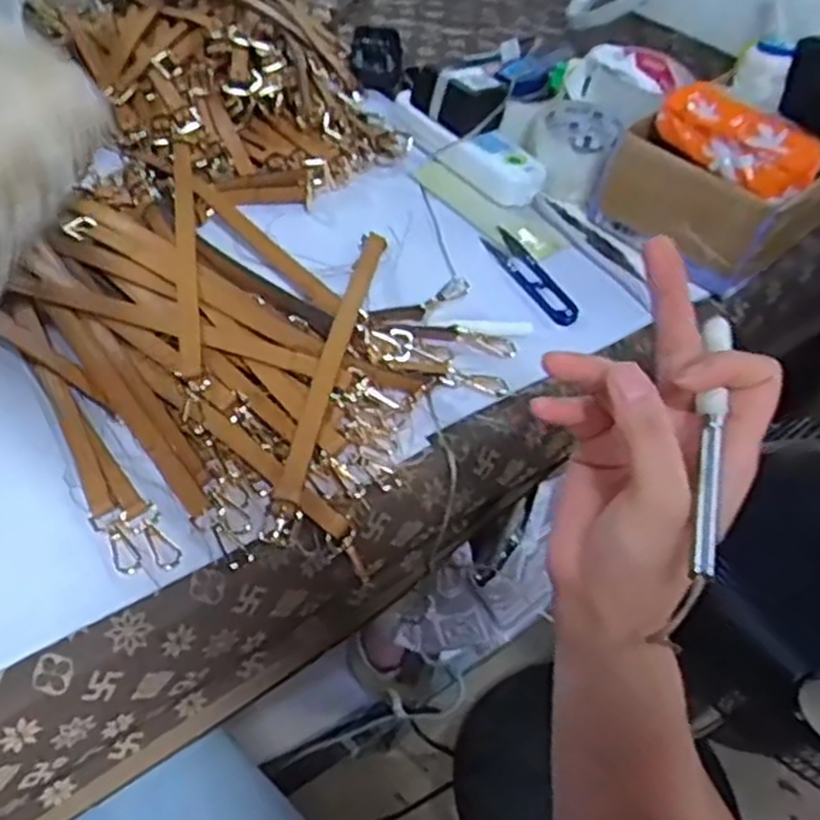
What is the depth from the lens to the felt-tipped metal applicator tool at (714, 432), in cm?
31.5
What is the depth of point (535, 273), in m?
0.634
